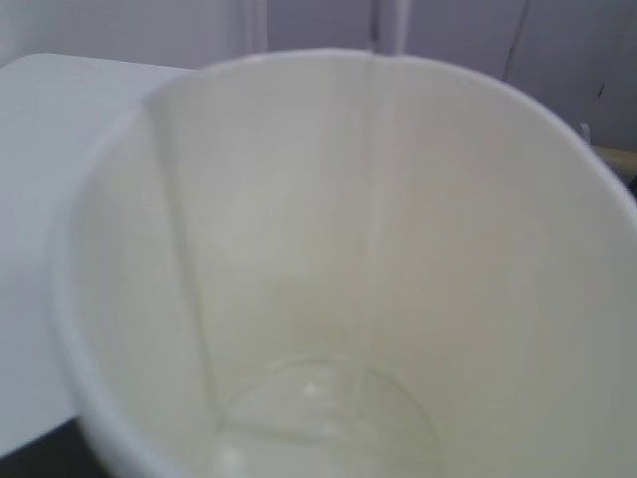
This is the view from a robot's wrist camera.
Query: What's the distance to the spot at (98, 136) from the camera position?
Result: approx. 0.461m
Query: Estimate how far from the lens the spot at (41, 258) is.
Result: approx. 0.333m
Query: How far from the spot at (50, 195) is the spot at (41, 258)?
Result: approx. 0.074m
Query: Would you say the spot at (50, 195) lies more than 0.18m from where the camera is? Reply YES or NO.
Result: YES
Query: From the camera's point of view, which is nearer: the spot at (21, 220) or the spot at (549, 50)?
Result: the spot at (21, 220)
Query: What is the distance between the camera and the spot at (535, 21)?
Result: approx. 1.319m
